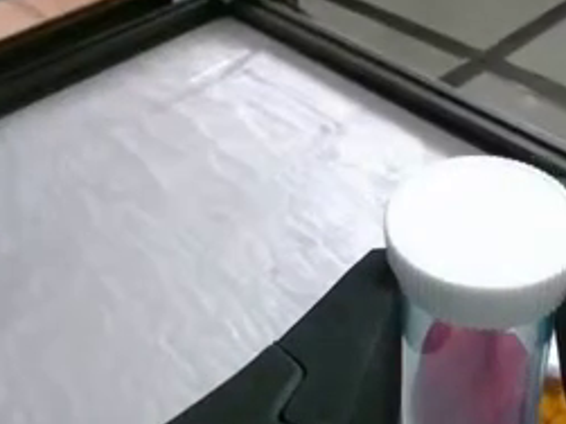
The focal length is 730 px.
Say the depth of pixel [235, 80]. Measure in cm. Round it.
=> 53 centimeters, roughly.
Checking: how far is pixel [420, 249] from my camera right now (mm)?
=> Around 90 millimeters.
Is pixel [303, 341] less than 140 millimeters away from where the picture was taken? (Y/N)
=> Y.
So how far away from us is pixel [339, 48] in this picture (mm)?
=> About 521 millimeters from the camera.
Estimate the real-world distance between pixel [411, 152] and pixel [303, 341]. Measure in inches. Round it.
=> Estimated: 15 inches.
